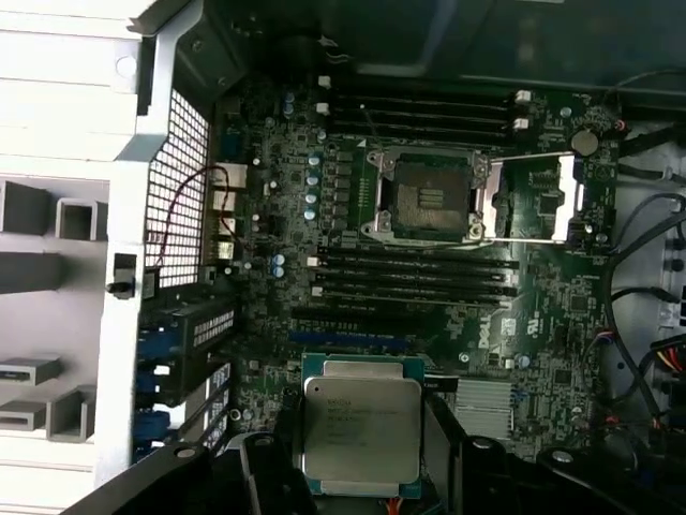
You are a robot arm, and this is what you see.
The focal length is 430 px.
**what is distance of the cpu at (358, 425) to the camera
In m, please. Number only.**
0.153

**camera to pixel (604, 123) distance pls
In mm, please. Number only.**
328

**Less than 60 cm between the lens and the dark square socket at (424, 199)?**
yep

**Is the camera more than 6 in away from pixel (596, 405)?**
yep

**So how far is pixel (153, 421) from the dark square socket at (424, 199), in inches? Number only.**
9.3

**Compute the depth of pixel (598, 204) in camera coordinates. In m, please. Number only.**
0.329

